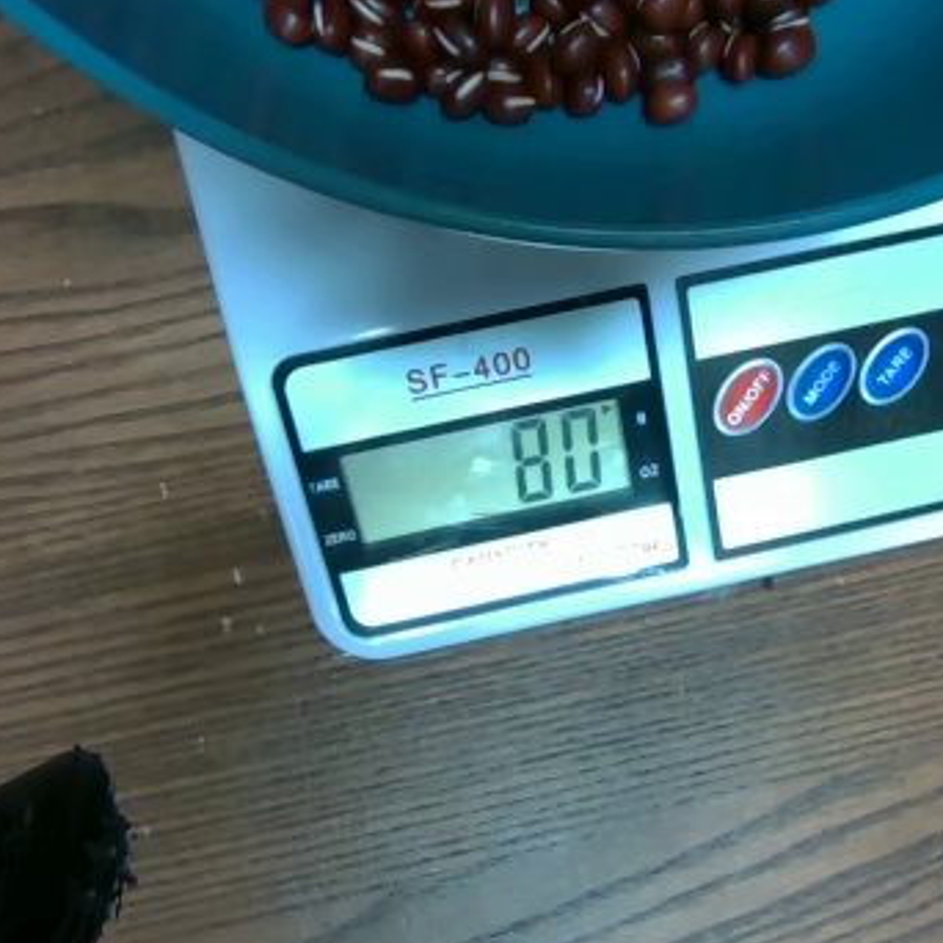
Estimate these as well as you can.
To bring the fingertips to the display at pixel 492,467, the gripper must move 13 mm to the left, 1 mm up and 84 mm forward.
